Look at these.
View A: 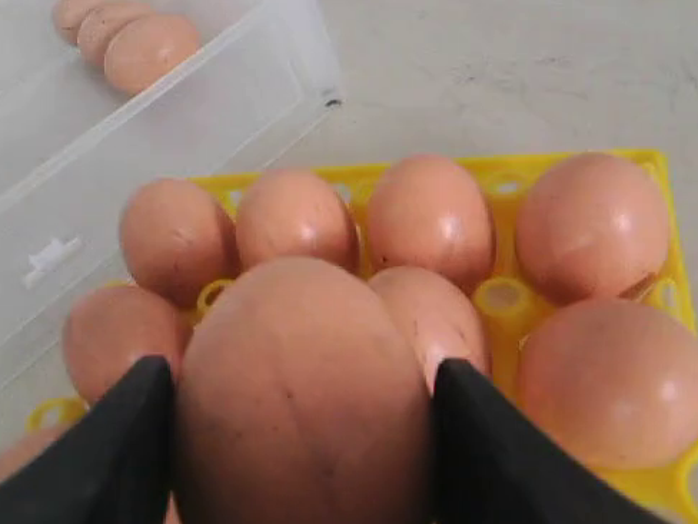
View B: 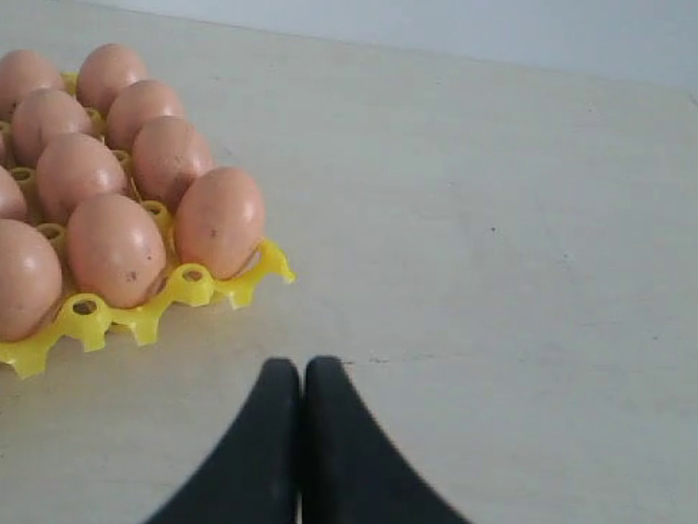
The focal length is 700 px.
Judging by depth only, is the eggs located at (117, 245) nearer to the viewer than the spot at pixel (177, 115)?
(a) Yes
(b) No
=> a
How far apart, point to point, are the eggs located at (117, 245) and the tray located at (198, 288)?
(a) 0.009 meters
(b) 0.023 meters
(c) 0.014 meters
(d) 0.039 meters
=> d
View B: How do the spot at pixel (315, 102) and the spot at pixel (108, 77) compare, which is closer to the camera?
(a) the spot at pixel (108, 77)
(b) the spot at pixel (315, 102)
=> a
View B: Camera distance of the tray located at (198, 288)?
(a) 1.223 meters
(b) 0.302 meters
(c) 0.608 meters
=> b
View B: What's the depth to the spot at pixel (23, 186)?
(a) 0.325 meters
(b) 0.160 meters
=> a
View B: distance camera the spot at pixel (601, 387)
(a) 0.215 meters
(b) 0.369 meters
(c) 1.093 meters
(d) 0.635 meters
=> b
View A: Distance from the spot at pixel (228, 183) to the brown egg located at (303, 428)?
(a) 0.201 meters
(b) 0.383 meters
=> a
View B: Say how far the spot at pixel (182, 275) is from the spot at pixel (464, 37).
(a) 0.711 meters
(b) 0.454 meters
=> b
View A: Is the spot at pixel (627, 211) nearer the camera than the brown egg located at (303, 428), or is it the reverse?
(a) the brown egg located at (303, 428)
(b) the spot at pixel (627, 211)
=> a
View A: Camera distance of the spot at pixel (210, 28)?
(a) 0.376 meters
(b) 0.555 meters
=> a
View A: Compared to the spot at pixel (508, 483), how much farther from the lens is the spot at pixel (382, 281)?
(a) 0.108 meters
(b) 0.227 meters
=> a
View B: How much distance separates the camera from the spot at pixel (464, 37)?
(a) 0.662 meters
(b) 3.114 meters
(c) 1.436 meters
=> a
